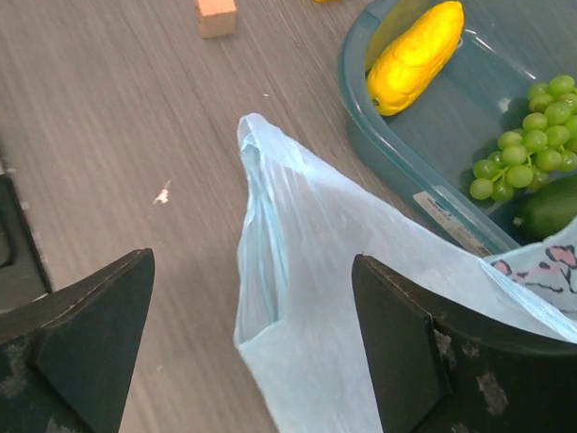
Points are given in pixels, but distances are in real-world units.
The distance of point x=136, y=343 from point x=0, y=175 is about 24.8 centimetres.
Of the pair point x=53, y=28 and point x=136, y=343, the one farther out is point x=53, y=28.
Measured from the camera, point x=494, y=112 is 40.4 centimetres away.
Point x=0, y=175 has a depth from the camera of 29.6 centimetres.
